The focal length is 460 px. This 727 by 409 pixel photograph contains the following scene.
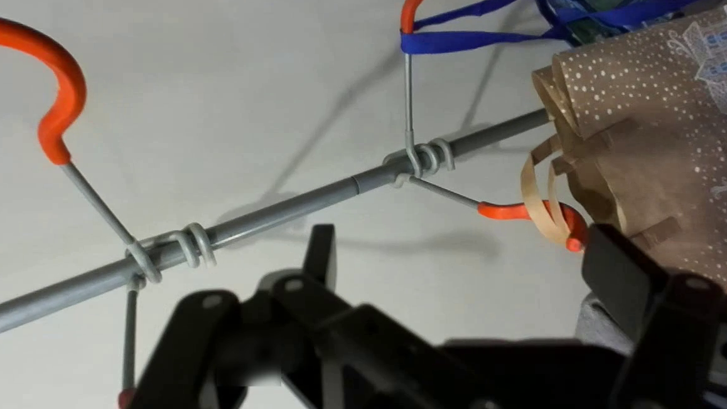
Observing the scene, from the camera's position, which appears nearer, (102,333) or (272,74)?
(102,333)

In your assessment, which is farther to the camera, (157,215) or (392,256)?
(392,256)

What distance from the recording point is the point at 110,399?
61.1cm

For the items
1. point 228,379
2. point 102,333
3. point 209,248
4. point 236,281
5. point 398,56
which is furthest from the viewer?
point 398,56

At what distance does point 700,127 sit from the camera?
0.51 meters

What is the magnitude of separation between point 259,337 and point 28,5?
741 millimetres

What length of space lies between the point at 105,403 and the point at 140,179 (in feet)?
0.98

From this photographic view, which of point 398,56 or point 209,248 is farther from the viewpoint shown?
point 398,56

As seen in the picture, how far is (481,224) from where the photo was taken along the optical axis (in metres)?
0.89

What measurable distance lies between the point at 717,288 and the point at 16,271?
2.344 ft

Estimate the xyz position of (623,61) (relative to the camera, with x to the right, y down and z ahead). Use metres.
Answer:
(0.279, -0.153, 0.484)

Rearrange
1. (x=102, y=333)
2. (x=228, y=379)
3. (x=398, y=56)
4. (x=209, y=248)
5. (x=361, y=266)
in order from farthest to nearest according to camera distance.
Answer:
(x=398, y=56)
(x=361, y=266)
(x=102, y=333)
(x=209, y=248)
(x=228, y=379)

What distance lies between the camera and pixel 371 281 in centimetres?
78.5

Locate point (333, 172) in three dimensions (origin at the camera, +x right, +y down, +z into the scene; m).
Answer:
(-0.050, -0.055, 0.784)

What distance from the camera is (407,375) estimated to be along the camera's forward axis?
0.257 feet

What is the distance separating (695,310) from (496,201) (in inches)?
33.30

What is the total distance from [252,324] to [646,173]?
0.48 meters

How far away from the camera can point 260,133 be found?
2.433 ft

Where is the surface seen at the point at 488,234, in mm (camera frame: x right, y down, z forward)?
(247, 60, 899)

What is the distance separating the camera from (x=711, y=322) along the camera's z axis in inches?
3.61

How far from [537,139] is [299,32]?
54.6cm

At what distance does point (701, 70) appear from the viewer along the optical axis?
1.719 ft

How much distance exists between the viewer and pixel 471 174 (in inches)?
35.69
